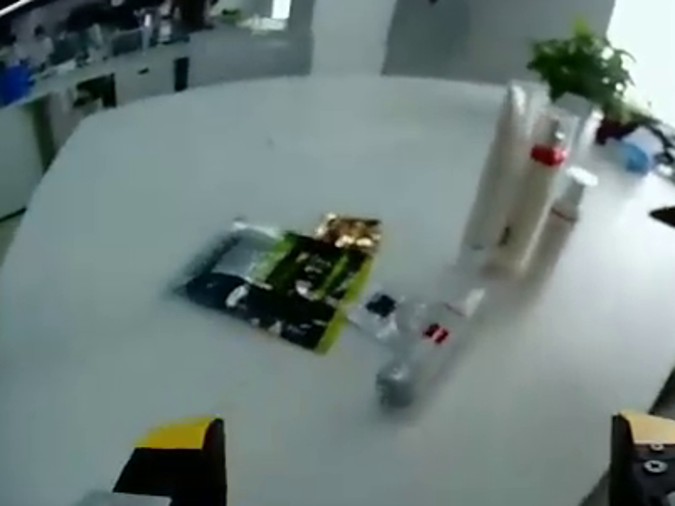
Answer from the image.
range to pixel (209,74): 106.7 centimetres
camera-to-pixel (347,345) distance: 25.8 centimetres
pixel (414,221) distance from viewpoint: 39.6 centimetres
pixel (440,251) camera depth: 35.3 centimetres
pixel (581,190) → pixel (209,74) length: 118.8 centimetres
